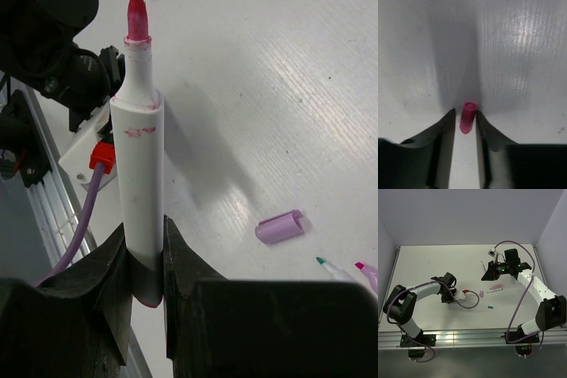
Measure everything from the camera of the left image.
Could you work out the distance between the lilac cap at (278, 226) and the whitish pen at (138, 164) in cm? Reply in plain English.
The vector from the lilac cap at (278, 226) to the whitish pen at (138, 164) has a length of 24.4 cm.
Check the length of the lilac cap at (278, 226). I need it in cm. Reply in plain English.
In real life, the lilac cap at (278, 226) is about 4.2 cm long.
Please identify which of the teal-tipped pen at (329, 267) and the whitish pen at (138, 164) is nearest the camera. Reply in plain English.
From the camera's viewpoint, the closer of the teal-tipped pen at (329, 267) and the whitish pen at (138, 164) is the whitish pen.
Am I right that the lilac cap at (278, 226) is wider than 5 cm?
No
